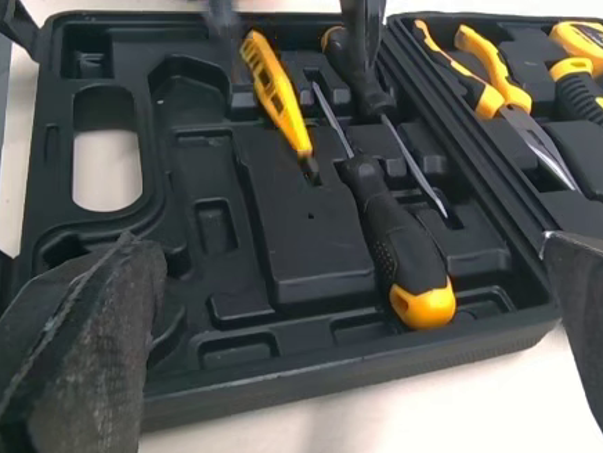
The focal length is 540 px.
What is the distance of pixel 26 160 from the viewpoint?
0.244 m

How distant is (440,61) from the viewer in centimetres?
31.3

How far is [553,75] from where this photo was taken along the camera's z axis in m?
0.328

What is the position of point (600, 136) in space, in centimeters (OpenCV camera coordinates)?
(16.0, -4.8, 28.2)

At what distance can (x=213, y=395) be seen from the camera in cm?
16.1

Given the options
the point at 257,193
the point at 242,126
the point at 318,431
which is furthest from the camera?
the point at 242,126

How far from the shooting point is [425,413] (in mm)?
190

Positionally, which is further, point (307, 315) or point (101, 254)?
point (307, 315)

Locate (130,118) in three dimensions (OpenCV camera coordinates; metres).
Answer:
(-0.083, -0.053, 0.265)

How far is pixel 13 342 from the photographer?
0.064 m

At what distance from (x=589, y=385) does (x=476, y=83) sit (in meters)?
0.244

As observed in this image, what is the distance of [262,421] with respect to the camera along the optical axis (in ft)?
0.596

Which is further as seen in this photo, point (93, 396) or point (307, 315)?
point (307, 315)

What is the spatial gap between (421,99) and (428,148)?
0.037m

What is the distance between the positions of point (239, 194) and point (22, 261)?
0.091 meters

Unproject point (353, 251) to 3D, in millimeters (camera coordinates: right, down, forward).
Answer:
(20, 9, 212)

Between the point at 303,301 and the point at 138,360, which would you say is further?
the point at 303,301

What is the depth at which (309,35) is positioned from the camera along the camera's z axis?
329 mm

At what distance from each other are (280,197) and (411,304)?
7.0 cm

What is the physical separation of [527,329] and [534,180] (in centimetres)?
10.3

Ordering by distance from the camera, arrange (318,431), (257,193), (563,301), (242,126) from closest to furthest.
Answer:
(563,301)
(318,431)
(257,193)
(242,126)

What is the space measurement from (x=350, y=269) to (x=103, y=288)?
0.140 m

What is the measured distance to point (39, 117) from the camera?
22.9cm
